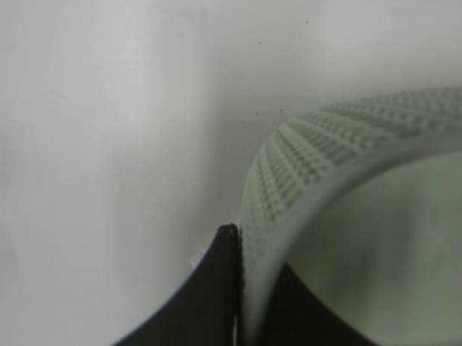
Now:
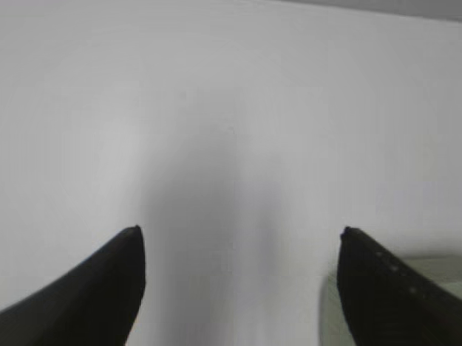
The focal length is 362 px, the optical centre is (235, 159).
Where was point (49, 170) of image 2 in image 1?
out of view
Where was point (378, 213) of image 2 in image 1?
out of view
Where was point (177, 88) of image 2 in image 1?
out of view
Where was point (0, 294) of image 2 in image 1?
out of view
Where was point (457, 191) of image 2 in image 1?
out of view
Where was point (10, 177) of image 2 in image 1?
out of view
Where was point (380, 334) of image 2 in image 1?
on the gripper
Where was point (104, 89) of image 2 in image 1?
out of view
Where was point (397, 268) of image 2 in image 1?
on the gripper
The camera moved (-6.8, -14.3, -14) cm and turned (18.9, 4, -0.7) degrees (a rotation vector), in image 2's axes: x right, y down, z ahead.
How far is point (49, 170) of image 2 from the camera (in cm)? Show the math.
Match in image 1: out of view, so can't triangulate
Depth ≈ 30.3 cm
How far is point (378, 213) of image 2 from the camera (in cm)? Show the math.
Match in image 1: out of view, so can't triangulate
Depth ≈ 34.9 cm
